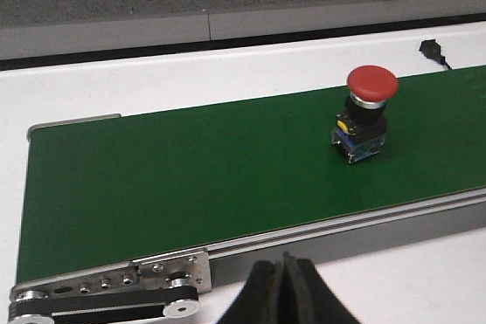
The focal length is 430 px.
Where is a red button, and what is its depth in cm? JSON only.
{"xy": [371, 83], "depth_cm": 31.4}
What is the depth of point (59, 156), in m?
0.361
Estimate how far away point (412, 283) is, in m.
0.392
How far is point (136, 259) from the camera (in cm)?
30.6
